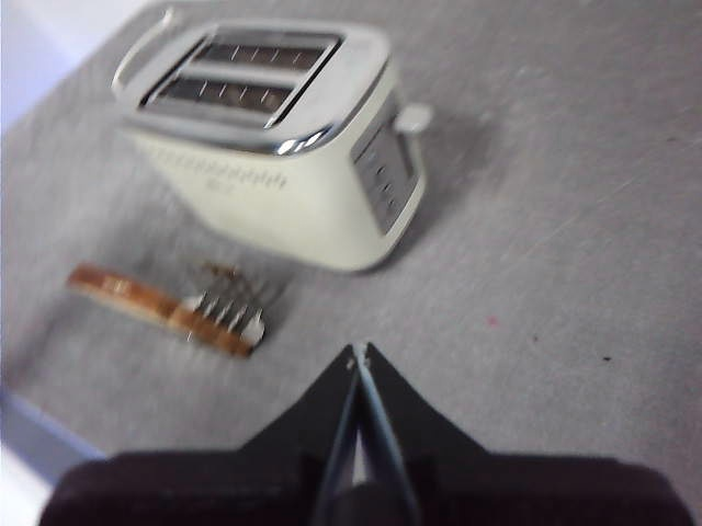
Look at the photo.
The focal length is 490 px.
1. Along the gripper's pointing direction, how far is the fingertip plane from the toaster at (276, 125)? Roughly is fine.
about 0.27 metres
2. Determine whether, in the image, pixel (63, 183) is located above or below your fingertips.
above
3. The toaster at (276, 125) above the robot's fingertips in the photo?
yes
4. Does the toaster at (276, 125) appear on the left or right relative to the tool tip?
left
